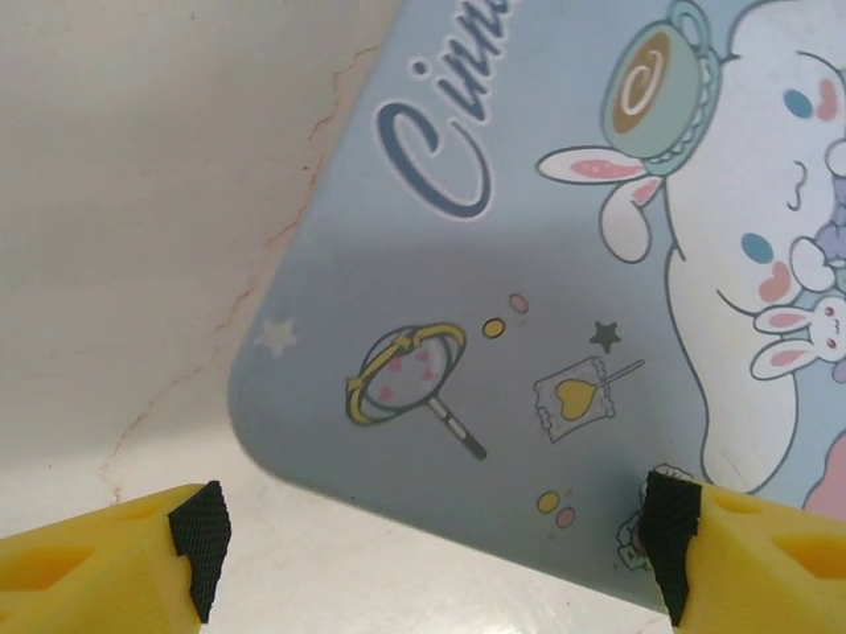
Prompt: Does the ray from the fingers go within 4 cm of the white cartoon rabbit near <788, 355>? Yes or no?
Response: No

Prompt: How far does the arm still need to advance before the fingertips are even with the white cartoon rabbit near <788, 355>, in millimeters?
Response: 37 mm from the fingertips.

